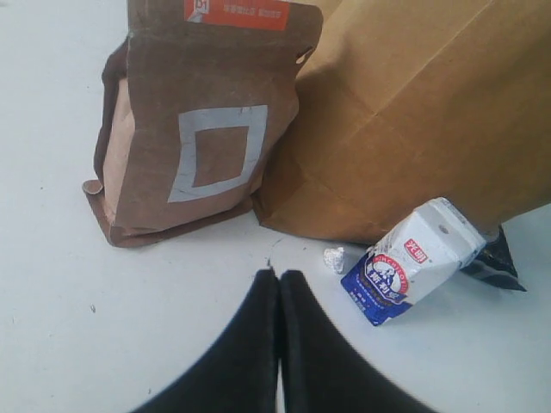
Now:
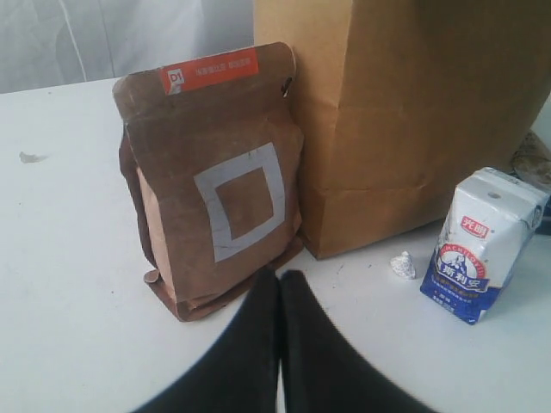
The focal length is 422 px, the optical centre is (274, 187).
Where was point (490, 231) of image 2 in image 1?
[428, 259]
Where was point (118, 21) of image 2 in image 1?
out of view
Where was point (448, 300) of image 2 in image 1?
[363, 300]
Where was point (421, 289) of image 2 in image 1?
[342, 282]
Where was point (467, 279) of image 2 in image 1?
[389, 290]
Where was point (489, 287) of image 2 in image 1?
[403, 302]
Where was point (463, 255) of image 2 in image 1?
[394, 270]
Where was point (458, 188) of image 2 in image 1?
[415, 211]
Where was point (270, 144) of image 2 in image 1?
[265, 106]
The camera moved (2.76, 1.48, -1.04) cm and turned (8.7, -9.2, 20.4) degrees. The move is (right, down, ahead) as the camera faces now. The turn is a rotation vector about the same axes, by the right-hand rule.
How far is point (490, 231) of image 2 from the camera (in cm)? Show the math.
In image 1: (428, 259)
Lens distortion: small
With the camera's turn undone = (428, 259) rotated by (-8.7, 9.2, -20.4) degrees = (545, 256)
Disparity in x = 545 - 490 = 55 px
Pixels from centre = 545 - 274 = 271 px
Depth = (focal length * move right - pixels from centre * move ahead) / disparity = (422 * 2.76 - 271 * (-1.04)) / 55 = (1164.72 - (-281.84)) / 55 = 1446.56 / 55 = 26.3 cm
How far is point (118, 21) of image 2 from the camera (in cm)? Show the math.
In image 1: out of view, so can't triangulate
Depth by eye ≈ 67.0 cm
